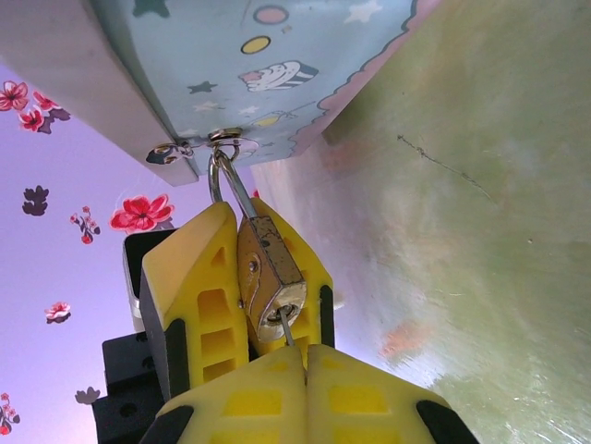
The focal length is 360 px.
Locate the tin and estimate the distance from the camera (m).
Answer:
[277,74], 0.083 m

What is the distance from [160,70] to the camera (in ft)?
0.23

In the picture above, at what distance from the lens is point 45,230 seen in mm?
660

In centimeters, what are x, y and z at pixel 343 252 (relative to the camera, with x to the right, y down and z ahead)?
(2.9, 1.9, 22.4)

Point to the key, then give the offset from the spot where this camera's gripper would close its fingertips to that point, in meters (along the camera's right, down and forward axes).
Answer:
(287, 330), offset (-0.005, -0.005, 0.012)

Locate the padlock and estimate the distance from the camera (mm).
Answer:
(268,277), 96 mm

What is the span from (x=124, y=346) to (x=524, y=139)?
0.16 meters

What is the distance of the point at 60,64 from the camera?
58 mm

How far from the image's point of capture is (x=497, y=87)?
7.3cm

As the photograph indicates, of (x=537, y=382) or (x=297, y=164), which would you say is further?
(x=297, y=164)

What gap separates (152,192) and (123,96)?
0.66m

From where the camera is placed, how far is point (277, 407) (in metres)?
0.07

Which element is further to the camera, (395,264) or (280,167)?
(280,167)

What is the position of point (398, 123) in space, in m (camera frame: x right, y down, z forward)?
(0.032, -0.032, 0.115)

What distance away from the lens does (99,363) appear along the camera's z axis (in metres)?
0.66

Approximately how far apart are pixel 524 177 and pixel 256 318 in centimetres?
7.4

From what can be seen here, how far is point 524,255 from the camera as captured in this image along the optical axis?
0.264 ft

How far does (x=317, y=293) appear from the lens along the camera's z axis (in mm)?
126

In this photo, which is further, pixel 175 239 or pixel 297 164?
pixel 297 164

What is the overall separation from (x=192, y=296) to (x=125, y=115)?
2.05 inches
